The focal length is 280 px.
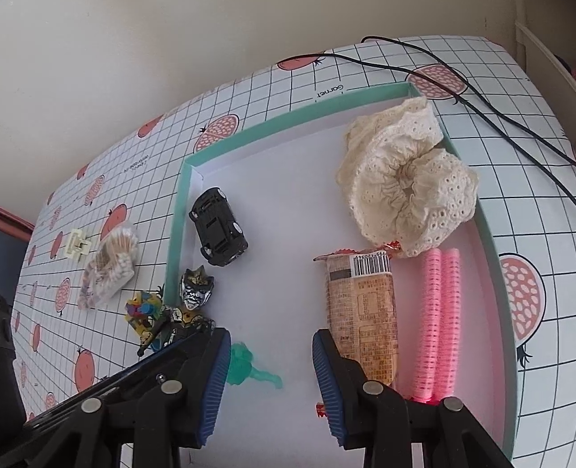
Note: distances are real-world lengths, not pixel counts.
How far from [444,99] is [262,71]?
0.242m

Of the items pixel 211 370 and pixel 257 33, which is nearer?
pixel 211 370

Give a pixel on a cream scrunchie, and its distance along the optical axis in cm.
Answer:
(407, 180), 15.7 cm

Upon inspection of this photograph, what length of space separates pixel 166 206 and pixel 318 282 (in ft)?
0.687

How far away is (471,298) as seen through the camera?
0.438 ft

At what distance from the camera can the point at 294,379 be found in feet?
0.525

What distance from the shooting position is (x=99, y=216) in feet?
1.251

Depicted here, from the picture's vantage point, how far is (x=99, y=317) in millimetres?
279

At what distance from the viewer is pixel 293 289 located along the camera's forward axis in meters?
0.187

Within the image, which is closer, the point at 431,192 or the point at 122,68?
the point at 431,192

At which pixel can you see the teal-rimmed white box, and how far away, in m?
(186, 199), 0.250 m

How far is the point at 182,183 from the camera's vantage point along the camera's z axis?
9.84 inches

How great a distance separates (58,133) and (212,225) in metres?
0.694

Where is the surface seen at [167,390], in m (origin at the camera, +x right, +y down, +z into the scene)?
(-0.036, 0.047, 0.068)

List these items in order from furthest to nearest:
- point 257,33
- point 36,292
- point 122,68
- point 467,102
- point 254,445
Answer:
point 36,292, point 122,68, point 257,33, point 467,102, point 254,445

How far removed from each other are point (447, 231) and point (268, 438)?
0.172 metres

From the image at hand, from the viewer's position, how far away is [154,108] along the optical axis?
48.7 centimetres

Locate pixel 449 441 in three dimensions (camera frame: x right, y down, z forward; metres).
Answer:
(0.044, 0.052, 0.047)

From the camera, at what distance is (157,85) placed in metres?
0.434

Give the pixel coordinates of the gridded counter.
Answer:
(532, 225)
